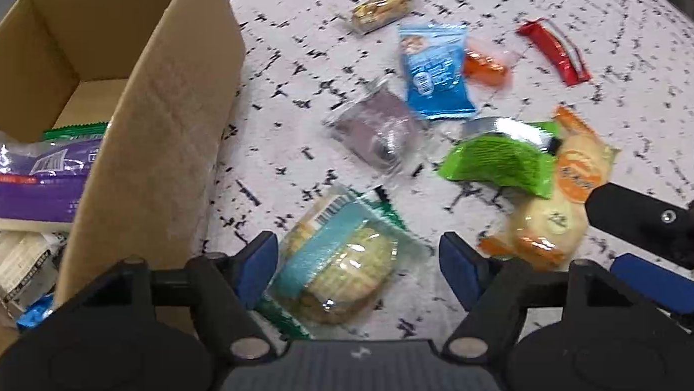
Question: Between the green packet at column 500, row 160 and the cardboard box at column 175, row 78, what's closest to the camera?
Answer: The cardboard box.

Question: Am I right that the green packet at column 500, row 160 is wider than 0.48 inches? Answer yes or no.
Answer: yes

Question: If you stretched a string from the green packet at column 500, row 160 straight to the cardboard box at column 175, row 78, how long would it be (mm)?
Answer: I'd say 152 millimetres.

